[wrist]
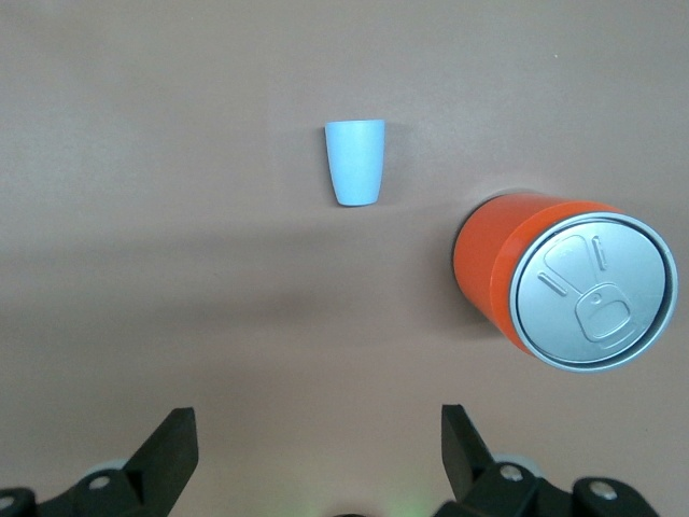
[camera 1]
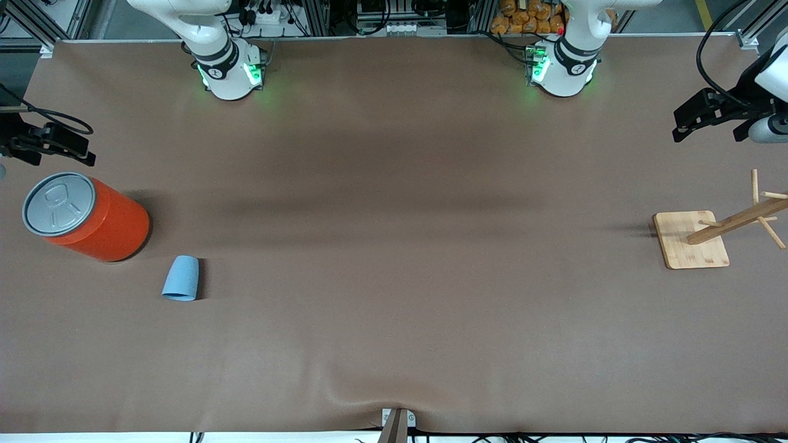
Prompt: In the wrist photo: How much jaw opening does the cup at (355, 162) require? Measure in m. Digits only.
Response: 0.069

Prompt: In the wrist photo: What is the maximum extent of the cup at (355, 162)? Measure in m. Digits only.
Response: 0.107

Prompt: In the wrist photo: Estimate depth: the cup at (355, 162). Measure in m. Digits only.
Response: 0.502

